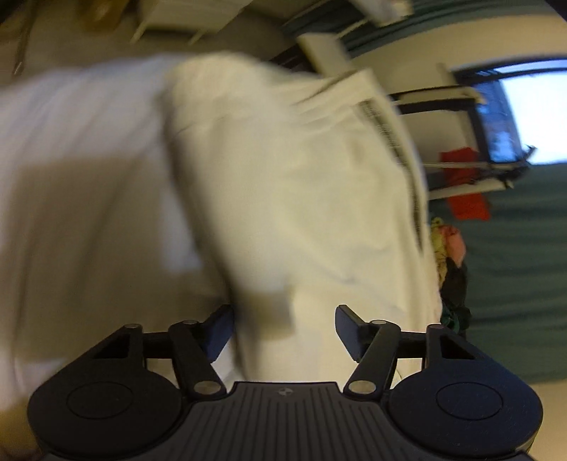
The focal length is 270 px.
the pale bedsheet at (71, 170) z distance from camera (millimeters)	117
camera-to-spot at pixel (86, 291) distance (millimeters)	118
measured depth of the spot at pixel (459, 243) (millimeters)	1310
